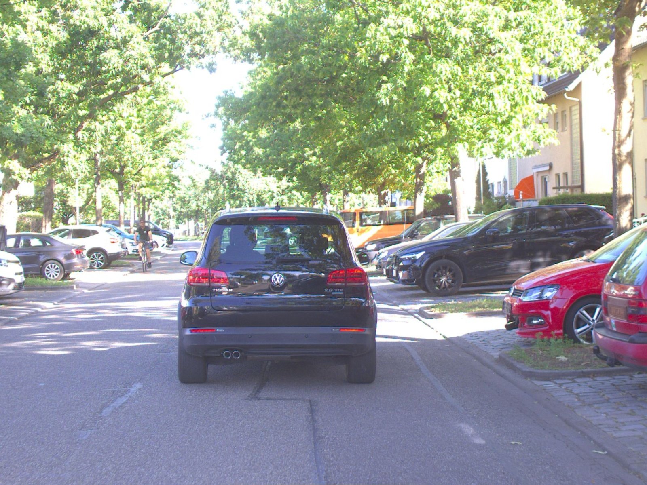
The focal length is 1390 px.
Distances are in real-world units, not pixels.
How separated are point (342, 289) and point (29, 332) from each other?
39.3 feet

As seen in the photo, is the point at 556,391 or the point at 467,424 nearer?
the point at 467,424

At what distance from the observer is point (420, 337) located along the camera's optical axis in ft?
62.3

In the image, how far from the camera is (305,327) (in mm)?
11855

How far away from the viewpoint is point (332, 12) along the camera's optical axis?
4775 cm

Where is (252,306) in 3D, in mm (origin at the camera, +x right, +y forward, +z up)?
(-600, 11802, -542)

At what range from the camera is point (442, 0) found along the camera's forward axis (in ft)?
125

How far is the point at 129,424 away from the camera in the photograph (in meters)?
11.0

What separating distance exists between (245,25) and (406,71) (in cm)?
527

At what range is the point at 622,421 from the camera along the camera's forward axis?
36.1ft

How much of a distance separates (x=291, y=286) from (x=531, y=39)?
30649 mm

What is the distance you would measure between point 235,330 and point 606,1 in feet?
42.3

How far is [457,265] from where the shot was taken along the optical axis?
1065 inches

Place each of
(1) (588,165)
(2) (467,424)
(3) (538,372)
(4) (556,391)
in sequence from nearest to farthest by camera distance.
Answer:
(2) (467,424), (4) (556,391), (3) (538,372), (1) (588,165)

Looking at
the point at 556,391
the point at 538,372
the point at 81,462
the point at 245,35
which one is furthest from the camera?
the point at 245,35

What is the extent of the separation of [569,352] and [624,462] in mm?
5087

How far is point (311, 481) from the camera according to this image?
27.8 ft

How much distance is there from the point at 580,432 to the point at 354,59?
31.8m

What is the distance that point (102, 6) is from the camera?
136ft

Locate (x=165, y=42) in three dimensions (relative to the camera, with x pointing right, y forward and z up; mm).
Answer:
(-4788, 41927, 6023)

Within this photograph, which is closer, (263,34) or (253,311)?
(253,311)

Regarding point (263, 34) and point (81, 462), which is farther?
point (263, 34)

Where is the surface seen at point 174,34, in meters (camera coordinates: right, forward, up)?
(-4.67, 43.55, 6.52)
